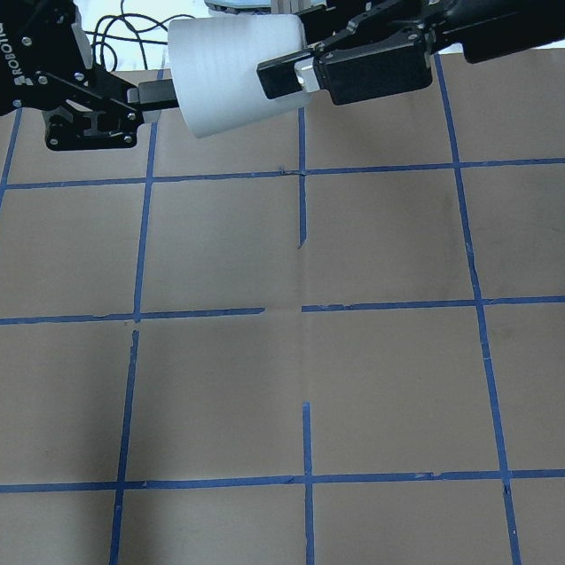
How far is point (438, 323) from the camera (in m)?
0.864
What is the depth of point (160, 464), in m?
0.801
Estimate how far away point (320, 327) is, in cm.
86.9
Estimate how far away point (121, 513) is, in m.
0.778
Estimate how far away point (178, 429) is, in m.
0.824
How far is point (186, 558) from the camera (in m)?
0.752
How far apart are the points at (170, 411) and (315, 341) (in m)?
0.218
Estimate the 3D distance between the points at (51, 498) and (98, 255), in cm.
36.1
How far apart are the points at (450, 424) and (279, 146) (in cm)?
51.2
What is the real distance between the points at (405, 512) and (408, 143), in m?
0.570
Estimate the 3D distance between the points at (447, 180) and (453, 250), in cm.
12.3
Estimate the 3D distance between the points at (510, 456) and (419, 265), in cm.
29.2
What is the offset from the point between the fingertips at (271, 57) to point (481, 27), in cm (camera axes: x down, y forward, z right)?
1.2, -6.8, 11.8
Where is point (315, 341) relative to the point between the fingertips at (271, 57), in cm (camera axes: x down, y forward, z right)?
20.6, 45.0, 4.7
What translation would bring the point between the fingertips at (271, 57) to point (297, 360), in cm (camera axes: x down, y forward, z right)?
23.1, 44.3, 2.2
